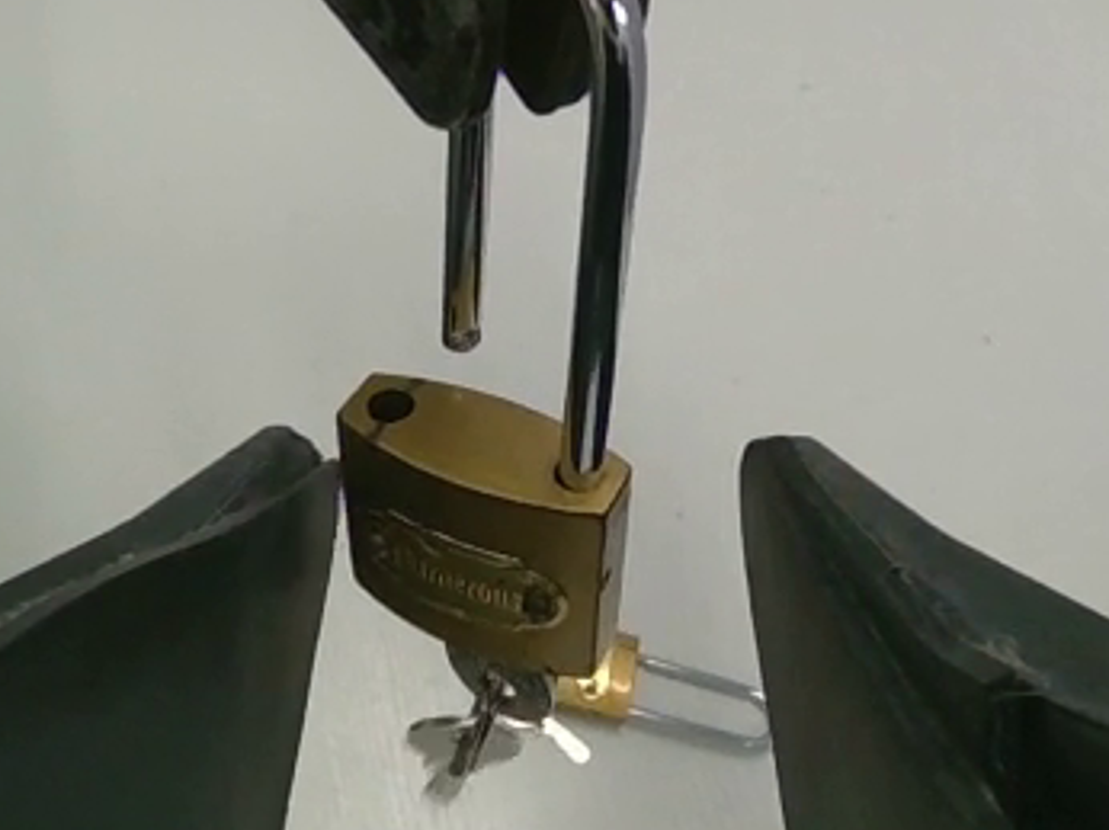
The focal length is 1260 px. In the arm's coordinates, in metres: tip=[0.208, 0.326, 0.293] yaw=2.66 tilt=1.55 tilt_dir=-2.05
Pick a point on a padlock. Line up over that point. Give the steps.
Padlock: at (482, 501)
Spot straight below the gripper: (535, 455)
Error right in the image ≈ -0.008 m
Error up in the image ≈ -0.017 m
Image right, in the arm's axes = (cos(yaw), sin(yaw)) = (cos(2.66), sin(2.66)) = (-0.886, 0.463)
Image up, in the arm's axes = (-sin(yaw), cos(yaw)) = (-0.463, -0.886)
Move = error right × image right + error up × image up = -0.008 × (-0.886, 0.463) + (-0.017) × (-0.463, -0.886) = (0.015, 0.011) m
Goal = tip + move = (0.208, 0.326) + (0.015, 0.011) = (0.223, 0.337) m
Distance to move = √(0.015² + 0.011²) = 0.019 m
Lined up before moving (within 0.02 m)? 0.019 < 0.02, so yes
